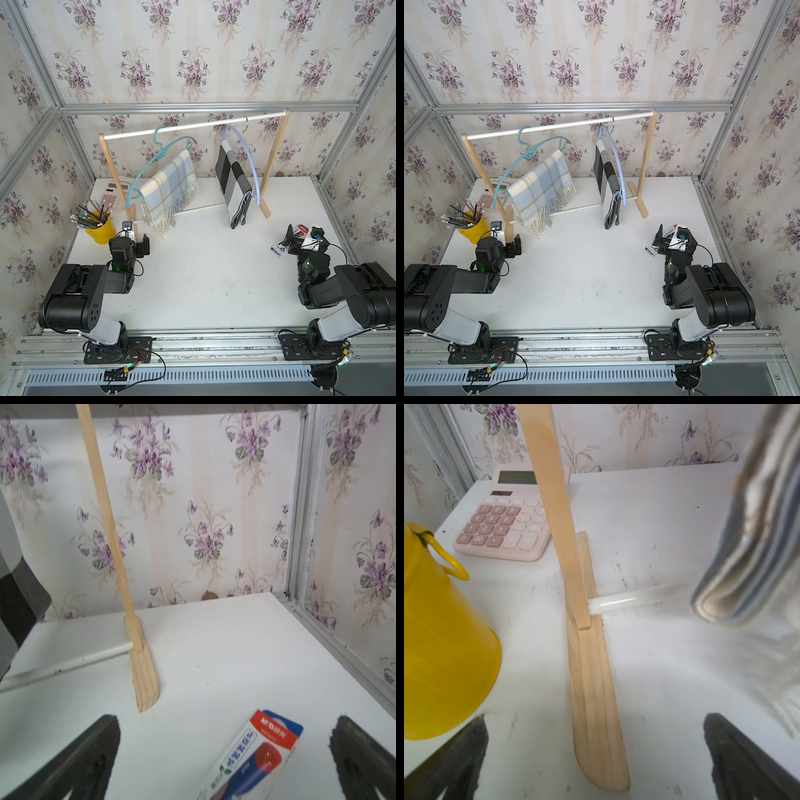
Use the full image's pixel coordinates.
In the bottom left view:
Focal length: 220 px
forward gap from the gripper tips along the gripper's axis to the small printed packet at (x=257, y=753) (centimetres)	6.5
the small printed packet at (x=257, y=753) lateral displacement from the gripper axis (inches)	right: 1.3
